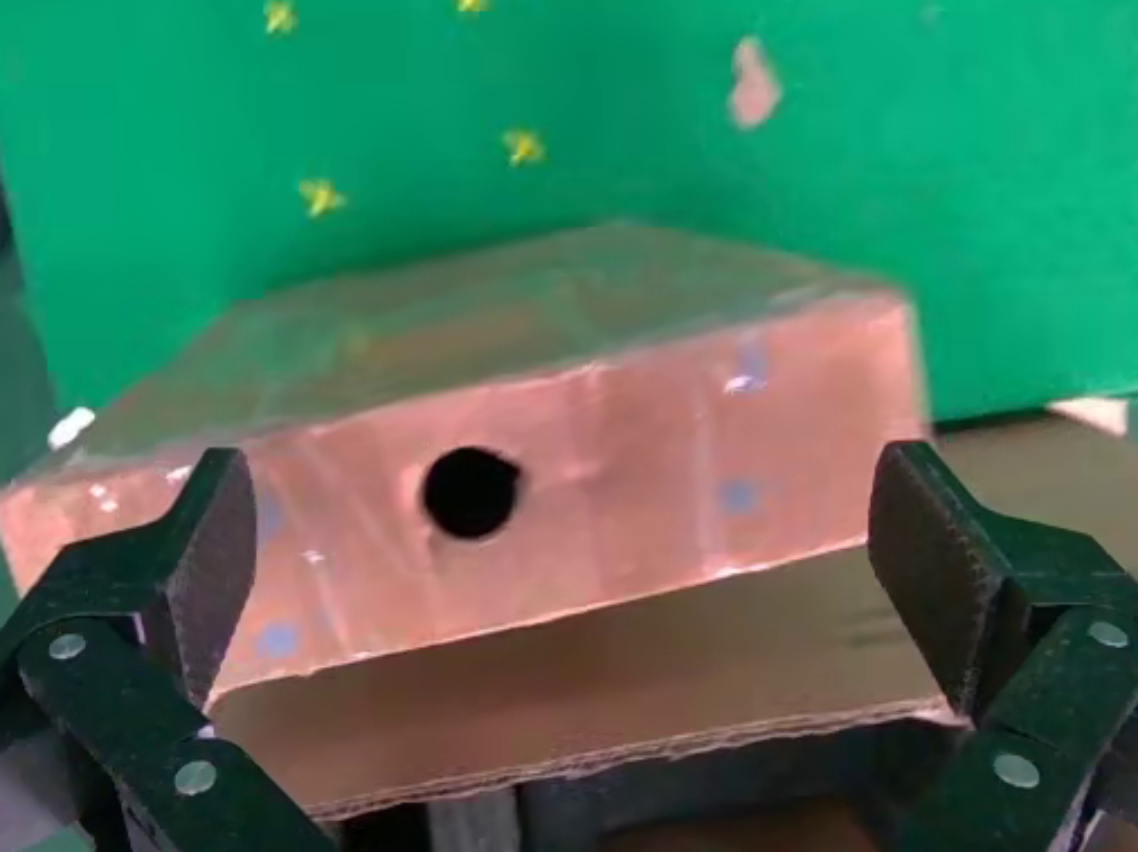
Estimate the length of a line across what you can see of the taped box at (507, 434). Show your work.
Real size ≈ 17.3 cm
Opposite edges: (5, 548), (913, 343)
Apparent size = √((913 − 5)² + (548 − 343)²) = 931 px
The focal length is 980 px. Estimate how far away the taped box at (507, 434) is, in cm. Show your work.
Depth = focal length × real size ÷ apparent size = 980 × 17.3 ÷ 931 = 18.2 cm
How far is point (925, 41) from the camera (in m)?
0.383
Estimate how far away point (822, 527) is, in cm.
19.0
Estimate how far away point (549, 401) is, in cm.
18.1
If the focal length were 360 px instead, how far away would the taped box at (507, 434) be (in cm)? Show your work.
Depth = focal length × real size ÷ apparent size = 360 × 17.3 ÷ 931 = 6.7 cm
